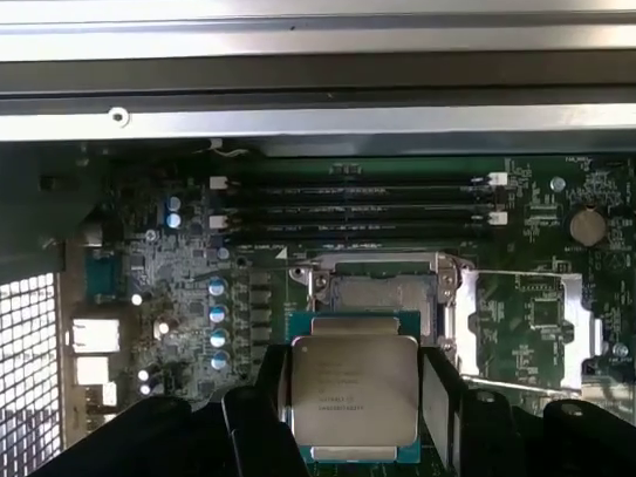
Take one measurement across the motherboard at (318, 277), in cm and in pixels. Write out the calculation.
Physical size ≈ 29.4 cm
Endpoints: (112, 271), (633, 288)
Apparent size = √((633 − 112)² + (288 − 271)²) = 521 px
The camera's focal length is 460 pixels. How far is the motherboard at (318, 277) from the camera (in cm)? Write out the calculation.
Distance from the camera = focal length × physical size / apparent size = 460 × 29.4 / 521 = 26.0 cm
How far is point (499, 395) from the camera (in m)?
0.112
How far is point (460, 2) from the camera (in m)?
0.273
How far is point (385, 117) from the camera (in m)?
0.108
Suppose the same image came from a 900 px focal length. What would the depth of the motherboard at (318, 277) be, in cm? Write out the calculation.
Distance from the camera = focal length × physical size / apparent size = 900 × 29.4 / 521 = 50.8 cm
